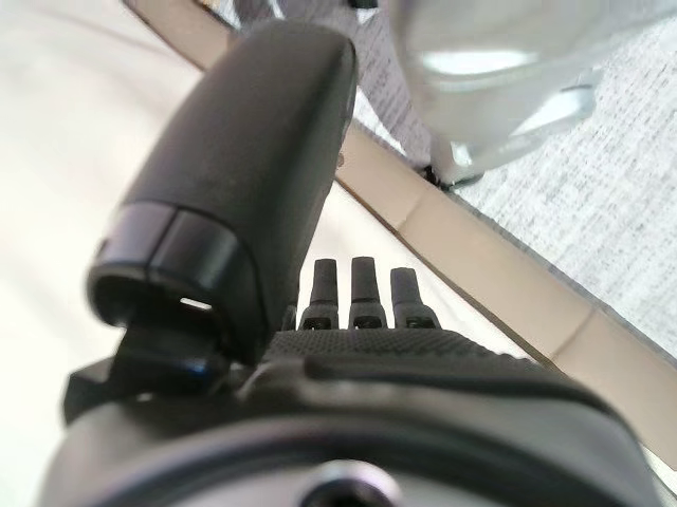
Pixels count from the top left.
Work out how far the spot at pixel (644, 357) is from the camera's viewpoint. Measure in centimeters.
33.4 cm.
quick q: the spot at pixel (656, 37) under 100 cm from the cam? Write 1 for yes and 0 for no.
1
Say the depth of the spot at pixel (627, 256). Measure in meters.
0.552 m.
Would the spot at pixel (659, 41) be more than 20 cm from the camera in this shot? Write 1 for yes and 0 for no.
1
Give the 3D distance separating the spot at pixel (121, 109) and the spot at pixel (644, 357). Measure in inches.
22.0 in.
